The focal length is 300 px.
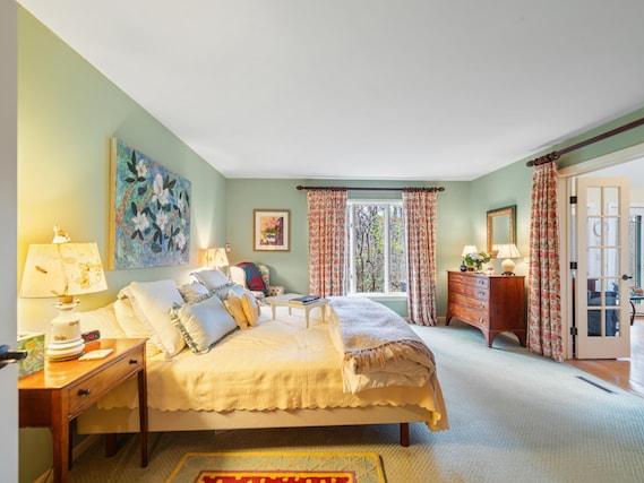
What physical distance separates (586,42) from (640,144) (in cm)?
151

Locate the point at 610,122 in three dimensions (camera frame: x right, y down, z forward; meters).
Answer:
(2.76, -1.13, 2.86)

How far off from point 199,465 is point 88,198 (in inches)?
71.7

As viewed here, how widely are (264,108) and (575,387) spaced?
12.4ft

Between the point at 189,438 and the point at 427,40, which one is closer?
the point at 427,40

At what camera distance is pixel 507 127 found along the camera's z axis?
3003 mm

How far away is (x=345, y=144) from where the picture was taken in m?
3.49

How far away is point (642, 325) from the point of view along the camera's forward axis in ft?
16.4

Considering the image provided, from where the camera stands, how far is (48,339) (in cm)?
166

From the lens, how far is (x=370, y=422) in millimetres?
1965

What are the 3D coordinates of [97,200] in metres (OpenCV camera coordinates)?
(-1.52, -0.28, 2.07)

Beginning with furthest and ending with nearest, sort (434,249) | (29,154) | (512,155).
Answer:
(434,249) → (512,155) → (29,154)

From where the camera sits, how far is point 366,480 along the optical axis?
172 centimetres

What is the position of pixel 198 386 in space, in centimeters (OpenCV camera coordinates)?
(-76, 90, 188)

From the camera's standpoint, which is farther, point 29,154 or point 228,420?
point 228,420

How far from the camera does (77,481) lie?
67.7 inches

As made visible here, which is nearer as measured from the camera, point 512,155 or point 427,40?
point 427,40

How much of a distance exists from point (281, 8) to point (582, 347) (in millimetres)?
4407

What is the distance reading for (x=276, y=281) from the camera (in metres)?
5.14

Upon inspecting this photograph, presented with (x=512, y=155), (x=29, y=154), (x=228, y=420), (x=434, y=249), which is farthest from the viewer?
(x=434, y=249)

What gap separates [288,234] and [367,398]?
3.51m

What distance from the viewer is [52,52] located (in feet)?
5.58

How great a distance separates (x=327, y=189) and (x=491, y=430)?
151 inches
